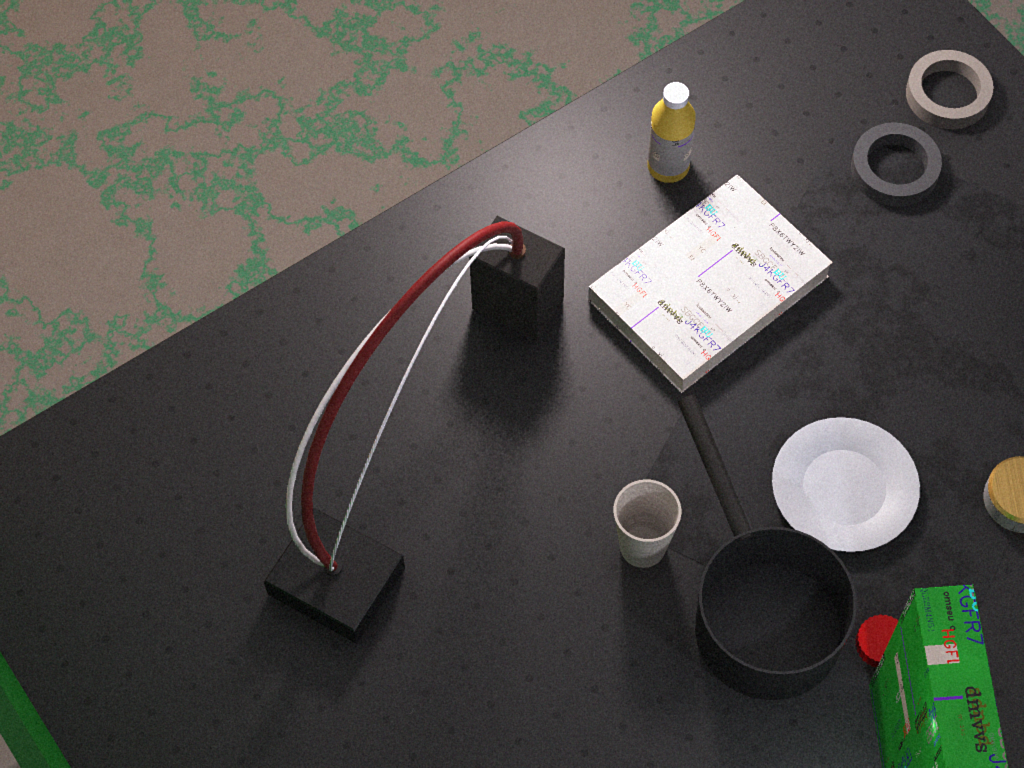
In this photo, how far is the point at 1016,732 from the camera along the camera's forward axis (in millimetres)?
2175

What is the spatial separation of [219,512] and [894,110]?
39.44 inches

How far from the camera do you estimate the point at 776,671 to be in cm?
211.0

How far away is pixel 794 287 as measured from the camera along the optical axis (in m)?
2.394

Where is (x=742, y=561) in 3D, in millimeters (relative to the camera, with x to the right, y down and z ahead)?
(261, 201, 2250)

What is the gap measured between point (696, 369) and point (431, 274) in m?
0.448

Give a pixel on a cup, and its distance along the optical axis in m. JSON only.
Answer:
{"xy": [646, 521], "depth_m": 2.276}

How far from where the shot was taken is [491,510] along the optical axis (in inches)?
90.68

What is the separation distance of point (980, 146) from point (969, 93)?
0.082 m

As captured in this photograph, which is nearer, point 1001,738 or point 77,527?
point 1001,738

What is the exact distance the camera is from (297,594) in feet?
7.253

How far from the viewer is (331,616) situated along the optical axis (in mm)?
2198

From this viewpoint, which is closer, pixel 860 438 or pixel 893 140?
pixel 860 438

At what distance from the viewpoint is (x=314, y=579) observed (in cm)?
221.9

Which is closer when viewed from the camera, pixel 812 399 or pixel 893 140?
pixel 812 399

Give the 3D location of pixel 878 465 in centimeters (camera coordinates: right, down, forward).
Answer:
(42.8, 9.5, 231.8)

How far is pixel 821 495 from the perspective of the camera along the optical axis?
2302 millimetres

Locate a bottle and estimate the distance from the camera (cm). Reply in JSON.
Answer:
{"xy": [671, 135], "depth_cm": 241.5}

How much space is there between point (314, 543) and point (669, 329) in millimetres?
516
